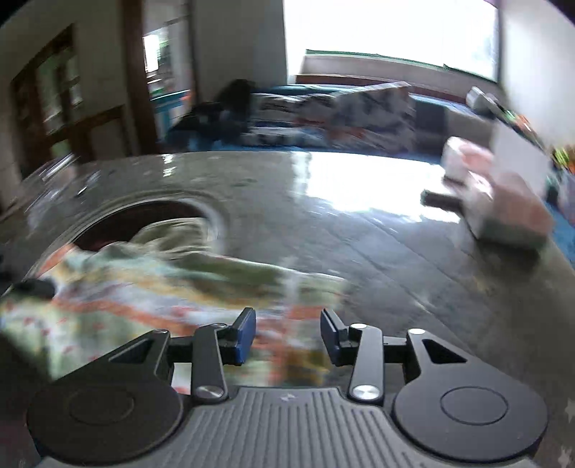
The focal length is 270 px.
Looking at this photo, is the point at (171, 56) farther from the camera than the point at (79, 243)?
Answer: Yes
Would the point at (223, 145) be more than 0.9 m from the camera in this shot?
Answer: Yes
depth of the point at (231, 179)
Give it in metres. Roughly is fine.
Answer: In camera coordinates, the point at (231, 179) has a depth of 0.4 m.
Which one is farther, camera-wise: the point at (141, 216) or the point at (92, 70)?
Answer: Between the point at (141, 216) and the point at (92, 70), the one lying at greater depth is the point at (92, 70).
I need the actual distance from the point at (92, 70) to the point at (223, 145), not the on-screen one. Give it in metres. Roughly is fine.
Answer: The point at (223, 145) lies at a distance from the point at (92, 70) of about 2.2 m.
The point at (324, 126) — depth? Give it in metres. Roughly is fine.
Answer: In camera coordinates, the point at (324, 126) has a depth of 1.7 m.
